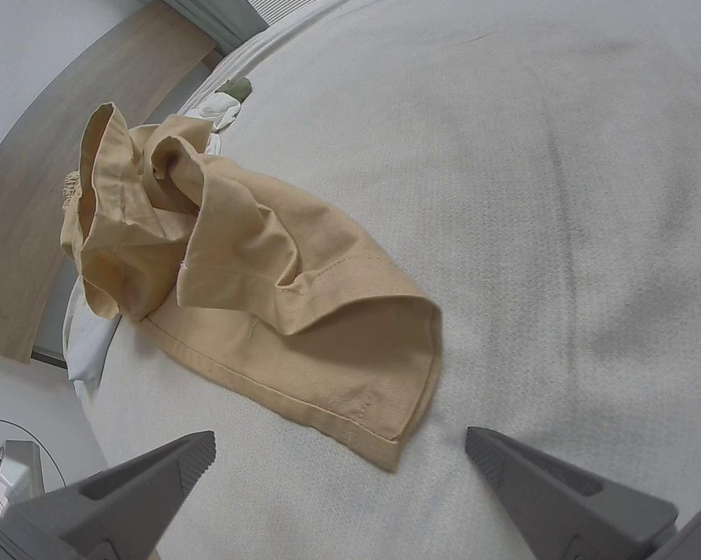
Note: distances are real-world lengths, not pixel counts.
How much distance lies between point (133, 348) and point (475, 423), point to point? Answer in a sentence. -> The distance of point (133, 348) from point (475, 423) is about 31.9 centimetres.
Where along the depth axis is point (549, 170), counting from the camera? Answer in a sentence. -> Looking through the camera, point (549, 170) is about 10.1 centimetres away.
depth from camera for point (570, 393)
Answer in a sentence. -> The z-distance from the camera to point (570, 393) is 6.7 centimetres.
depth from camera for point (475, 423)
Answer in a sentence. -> The distance from the camera to point (475, 423) comes out to 7.8 centimetres.
